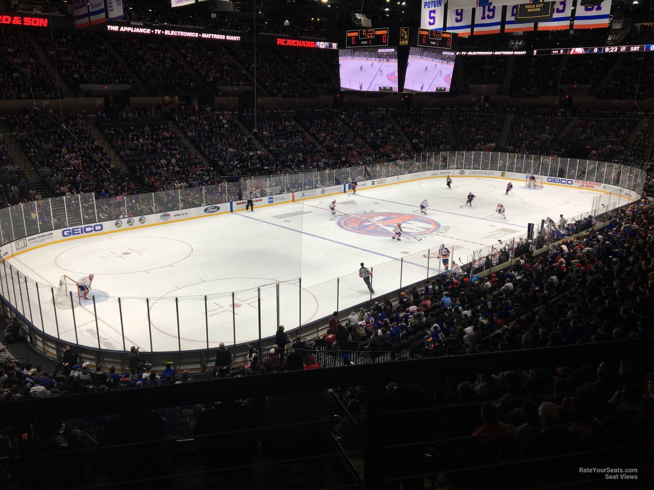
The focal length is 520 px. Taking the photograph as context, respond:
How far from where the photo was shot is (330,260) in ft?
76.4

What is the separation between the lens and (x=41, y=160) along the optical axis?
3016 centimetres

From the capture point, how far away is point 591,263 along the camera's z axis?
48.4 ft

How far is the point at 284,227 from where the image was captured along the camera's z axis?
29.8 meters

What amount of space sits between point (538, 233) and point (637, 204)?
9.73 metres

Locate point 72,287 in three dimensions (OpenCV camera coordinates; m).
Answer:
(-9.16, 1.54, 18.56)

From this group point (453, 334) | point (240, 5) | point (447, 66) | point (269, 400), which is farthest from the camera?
point (240, 5)

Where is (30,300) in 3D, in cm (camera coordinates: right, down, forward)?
(-885, 165, 1541)

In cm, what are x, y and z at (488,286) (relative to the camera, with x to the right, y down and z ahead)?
(504, 129, 1608)

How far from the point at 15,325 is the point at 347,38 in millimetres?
23021

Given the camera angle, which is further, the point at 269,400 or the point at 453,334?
the point at 453,334

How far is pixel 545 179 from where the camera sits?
147 ft

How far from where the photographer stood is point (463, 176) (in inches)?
1937

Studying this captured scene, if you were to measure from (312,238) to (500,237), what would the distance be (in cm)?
1014

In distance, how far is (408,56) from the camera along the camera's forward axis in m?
30.2

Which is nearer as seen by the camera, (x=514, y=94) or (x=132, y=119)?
(x=132, y=119)

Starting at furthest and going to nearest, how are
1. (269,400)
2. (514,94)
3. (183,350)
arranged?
(514,94) > (183,350) > (269,400)

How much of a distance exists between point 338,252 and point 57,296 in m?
12.9

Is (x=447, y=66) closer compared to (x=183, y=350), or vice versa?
(x=183, y=350)

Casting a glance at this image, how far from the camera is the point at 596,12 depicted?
22484 millimetres

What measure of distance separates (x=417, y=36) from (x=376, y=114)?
2756cm

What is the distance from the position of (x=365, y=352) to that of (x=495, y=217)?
22972 mm

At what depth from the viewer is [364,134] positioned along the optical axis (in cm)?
5216
